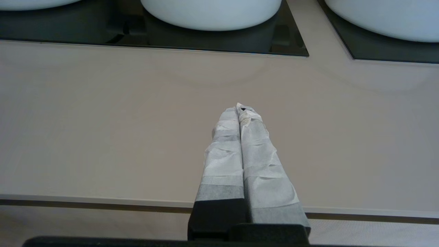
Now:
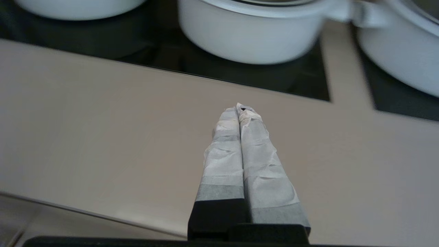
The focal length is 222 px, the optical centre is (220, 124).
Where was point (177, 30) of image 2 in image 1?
[140, 10]
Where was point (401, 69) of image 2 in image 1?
[369, 18]
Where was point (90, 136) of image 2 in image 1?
[51, 116]
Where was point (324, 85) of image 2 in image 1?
[299, 42]
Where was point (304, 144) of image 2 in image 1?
[288, 96]
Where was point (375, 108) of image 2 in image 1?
[352, 58]
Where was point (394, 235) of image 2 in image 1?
[396, 165]
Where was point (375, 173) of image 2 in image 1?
[365, 112]
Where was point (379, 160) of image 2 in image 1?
[366, 101]
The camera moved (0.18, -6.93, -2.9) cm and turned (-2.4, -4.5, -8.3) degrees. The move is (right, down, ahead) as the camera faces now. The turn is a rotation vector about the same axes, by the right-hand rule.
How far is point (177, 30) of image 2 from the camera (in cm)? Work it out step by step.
Same point in image 1: (140, 10)
Lens distortion: small
With the camera's turn undone = (140, 10) rotated by (2.4, 4.5, 8.3) degrees = (175, -9)
Disparity in y = -9 - 30 = -39 px
Pixels from centre = -9 - 124 = -133 px
Depth = (focal length · move down - pixels from centre · move ahead) / disparity = (222 · (-6.93) - (-133) · (-2.9)) / (-39) = (-1538.46 - 385.7) / (-39) = -1924.16 / (-39) = 49.3 cm
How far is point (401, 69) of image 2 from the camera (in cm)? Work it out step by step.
Same point in image 1: (369, 18)
Lens distortion: small
With the camera's turn undone = (369, 18) rotated by (2.4, 4.5, 8.3) degrees = (415, 25)
Disparity in y = 25 - 69 = -44 px
Pixels from centre = 25 - 124 = -99 px
Depth = (focal length · move down - pixels from centre · move ahead) / disparity = (222 · (-6.93) - (-99) · (-2.9)) / (-44) = (-1538.46 - 287.1) / (-44) = -1825.56 / (-44) = 41.5 cm
